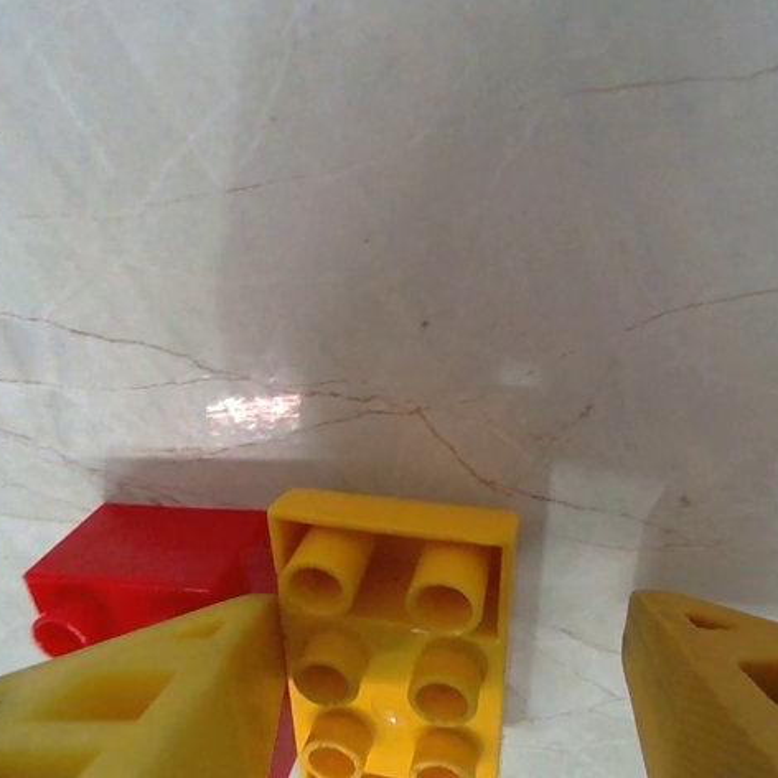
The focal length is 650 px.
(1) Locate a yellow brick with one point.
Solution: 393,630
